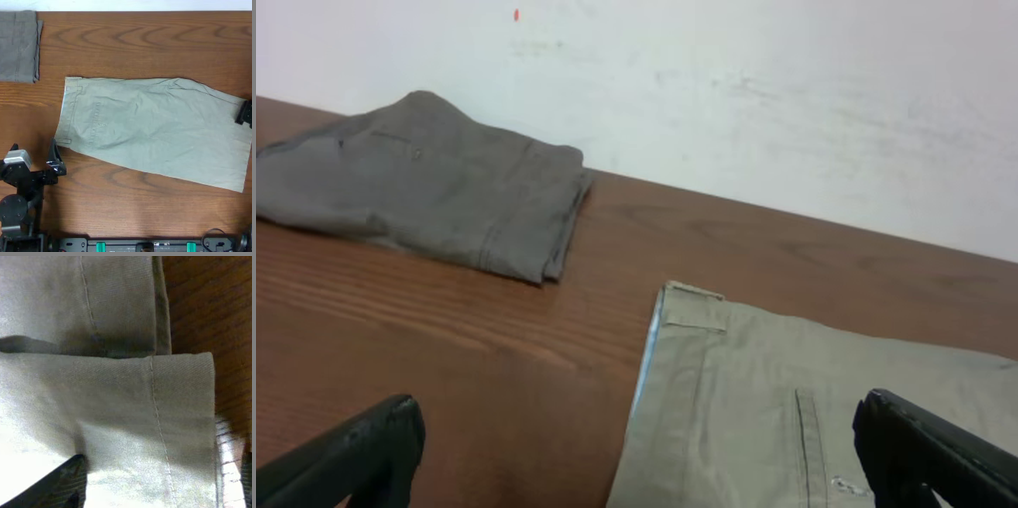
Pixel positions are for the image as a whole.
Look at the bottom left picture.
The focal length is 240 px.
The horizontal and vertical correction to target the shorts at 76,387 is 3.0 centimeters left and 3.6 centimeters up.
